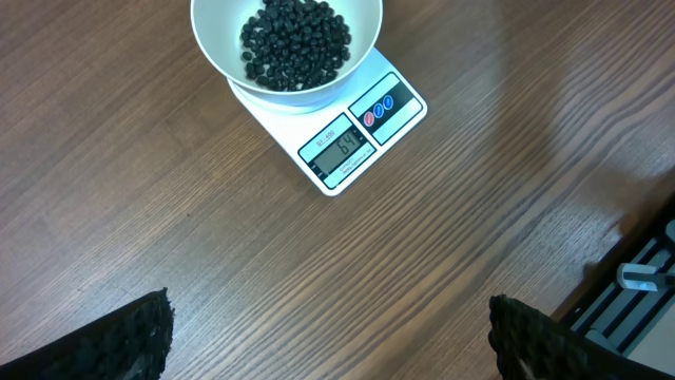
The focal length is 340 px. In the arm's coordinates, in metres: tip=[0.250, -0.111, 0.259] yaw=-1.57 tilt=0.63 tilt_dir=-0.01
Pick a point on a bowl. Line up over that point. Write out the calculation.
Bowl: pixel (222, 16)
Where the gripper would land: (335, 266)
Gap right in the picture: about -0.115 m
Gap up in the picture: about 0.240 m
Picture right, in the arm's axes = (cos(yaw), sin(yaw)) = (cos(-1.57), sin(-1.57)) = (0.001, -1.000)
Picture up, in the arm's axes = (-sin(yaw), cos(yaw)) = (1.000, 0.001)
Move = gap right * picture right + gap up * picture up = -0.115 * (0.001, -1.000) + 0.240 * (1.000, 0.001) = (0.240, 0.115) m
New position = tip + move = (0.250, -0.111) + (0.240, 0.115) = (0.490, 0.004) m
Length of the move = sqrt(0.240^2 + 0.115^2) = 0.266 m
Lined up before moving (within 0.02 m)? 0.266 >= 0.02, so no
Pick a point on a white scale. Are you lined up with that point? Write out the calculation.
White scale: pixel (339, 137)
Where the gripper would land: (335, 266)
Gap right in the picture: about 0.001 m
Gap up in the picture: about 0.134 m
Picture right, in the arm's axes = (cos(yaw), sin(yaw)) = (cos(-1.57), sin(-1.57)) = (0.001, -1.000)
Picture up, in the arm's axes = (-sin(yaw), cos(yaw)) = (1.000, 0.001)
Move = gap right * picture right + gap up * picture up = 0.001 * (0.001, -1.000) + 0.134 * (1.000, 0.001) = (0.134, -0.001) m
New position = tip + move = (0.250, -0.111) + (0.134, -0.001) = (0.384, -0.112) m
Length of the move = sqrt(0.134^2 + (-0.001)^2) = 0.134 m
Lined up (within 0.02 m)? 0.134 >= 0.02, so no
